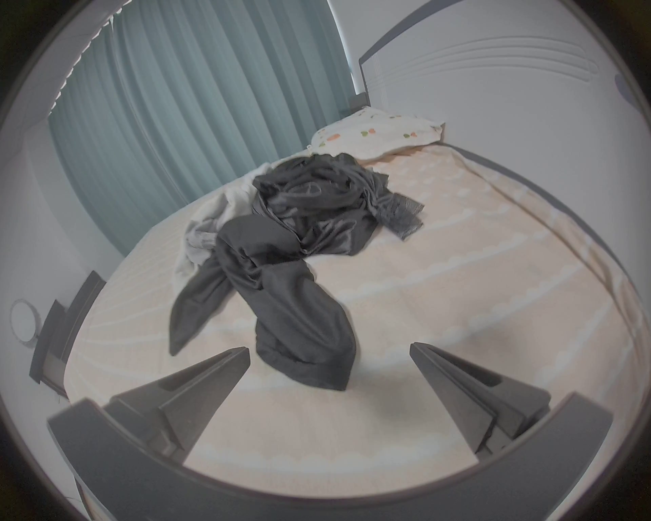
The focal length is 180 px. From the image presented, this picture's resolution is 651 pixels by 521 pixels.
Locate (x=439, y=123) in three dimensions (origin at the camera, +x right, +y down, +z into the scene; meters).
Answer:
(0.336, -0.399, 0.374)

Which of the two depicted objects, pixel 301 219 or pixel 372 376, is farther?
pixel 301 219

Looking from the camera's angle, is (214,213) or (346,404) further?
(214,213)

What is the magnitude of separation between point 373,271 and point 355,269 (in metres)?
0.02

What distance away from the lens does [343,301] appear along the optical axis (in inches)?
7.70

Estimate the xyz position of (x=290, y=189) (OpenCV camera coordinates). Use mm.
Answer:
(-47, -97, 226)

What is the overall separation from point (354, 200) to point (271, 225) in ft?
0.40

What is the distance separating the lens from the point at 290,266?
21.3 cm

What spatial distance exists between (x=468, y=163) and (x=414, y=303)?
396 millimetres

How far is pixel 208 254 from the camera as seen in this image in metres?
0.30

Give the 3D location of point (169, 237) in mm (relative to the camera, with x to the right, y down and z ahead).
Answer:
(-743, -107, 663)

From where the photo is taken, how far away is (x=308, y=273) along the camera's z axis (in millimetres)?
219

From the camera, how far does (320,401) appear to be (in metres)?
0.13

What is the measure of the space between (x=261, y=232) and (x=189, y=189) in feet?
5.63

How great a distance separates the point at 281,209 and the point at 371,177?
0.629ft

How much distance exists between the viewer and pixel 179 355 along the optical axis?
0.648 ft

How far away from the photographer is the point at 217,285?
0.26 meters

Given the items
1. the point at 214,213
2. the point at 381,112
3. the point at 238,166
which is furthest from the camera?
the point at 238,166

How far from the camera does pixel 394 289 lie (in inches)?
7.36

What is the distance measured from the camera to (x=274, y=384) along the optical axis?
0.15 m

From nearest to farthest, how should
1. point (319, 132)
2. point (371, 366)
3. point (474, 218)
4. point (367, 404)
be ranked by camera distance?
point (367, 404) < point (371, 366) < point (474, 218) < point (319, 132)

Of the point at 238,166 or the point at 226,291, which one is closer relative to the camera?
the point at 226,291

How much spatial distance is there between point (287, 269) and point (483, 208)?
0.33 meters
